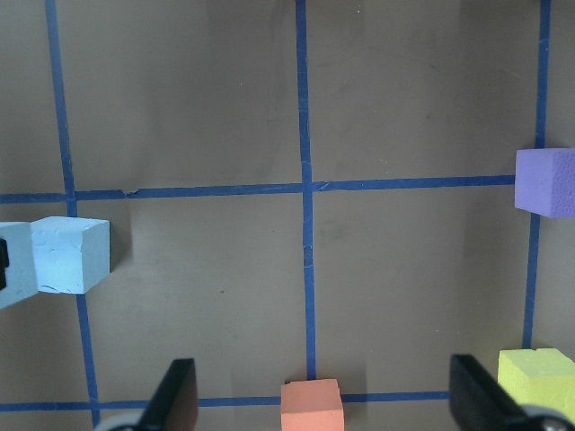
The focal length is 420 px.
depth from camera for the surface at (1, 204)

43.3cm

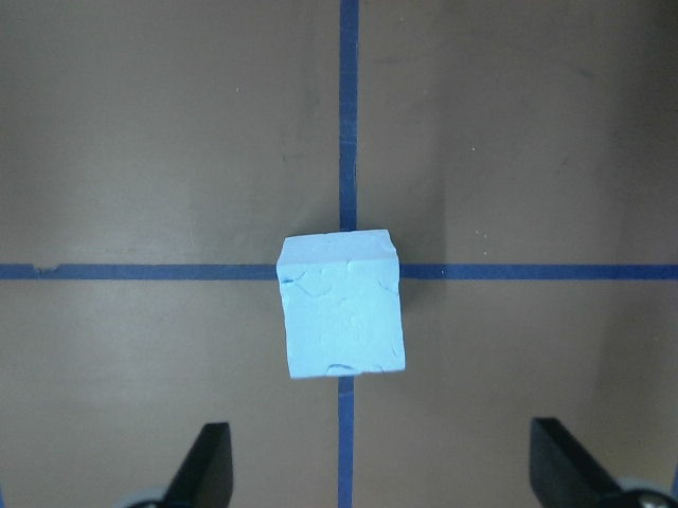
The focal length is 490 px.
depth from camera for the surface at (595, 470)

11.3cm

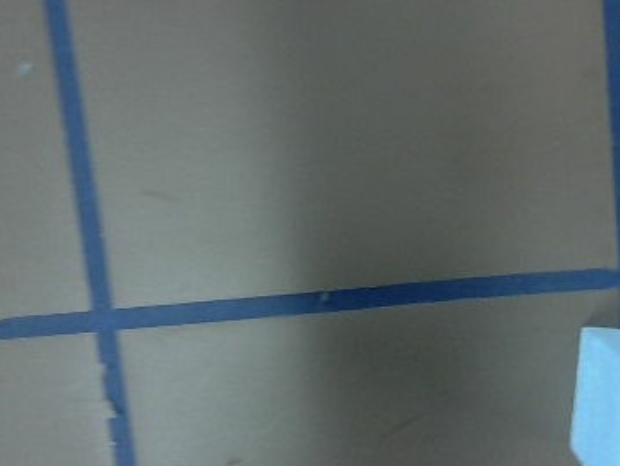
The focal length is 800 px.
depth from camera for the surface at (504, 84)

34.5cm

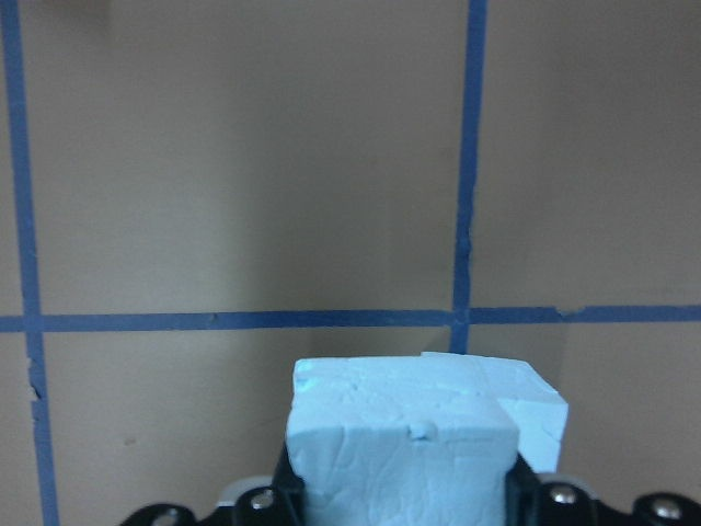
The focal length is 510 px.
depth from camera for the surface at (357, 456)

12.9cm

